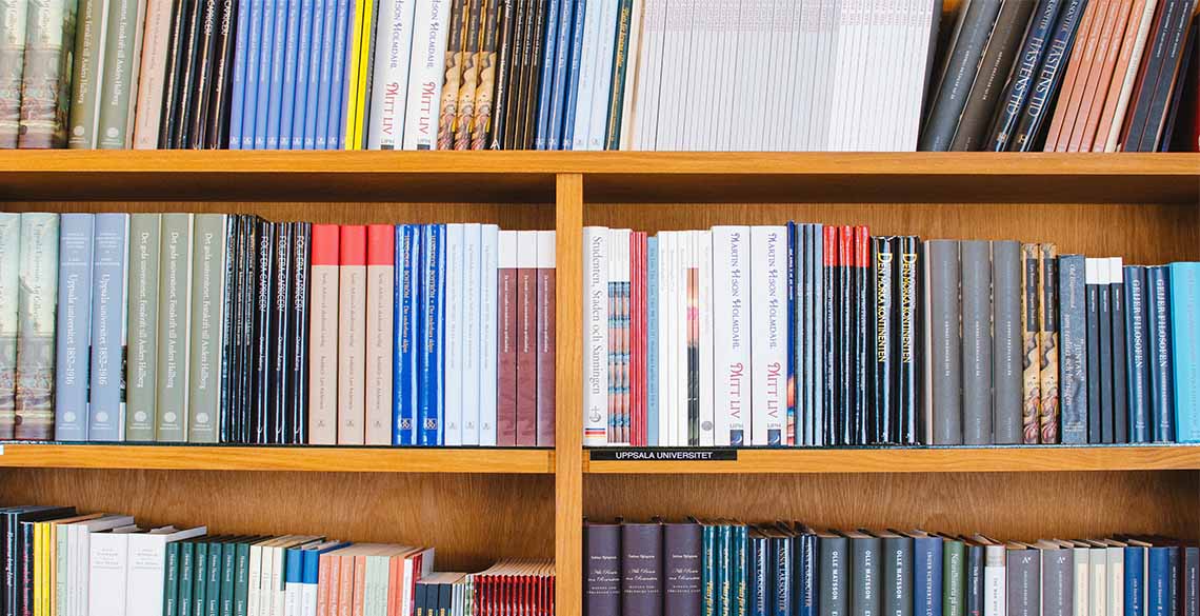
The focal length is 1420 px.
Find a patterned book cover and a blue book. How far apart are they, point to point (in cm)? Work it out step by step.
Patterned book cover: at (35, 326), depth ≈ 153.6 cm
Blue book: at (74, 326), depth ≈ 153.5 cm
Offset in the image plane ≈ 4.2 cm
Depth offset = 153.6 - 153.5 = 0.1 cm
Distance = sqrt(offset in the image plane^2 + depth offset^2) = sqrt(4.2^2 + 0.1^2) = 4.2 cm
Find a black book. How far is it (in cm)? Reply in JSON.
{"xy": [262, 330], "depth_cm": 154.1}
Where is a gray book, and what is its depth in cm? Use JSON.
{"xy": [174, 324], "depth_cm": 153.1}
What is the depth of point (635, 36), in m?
1.56
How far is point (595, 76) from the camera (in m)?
1.55
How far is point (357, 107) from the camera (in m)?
1.55
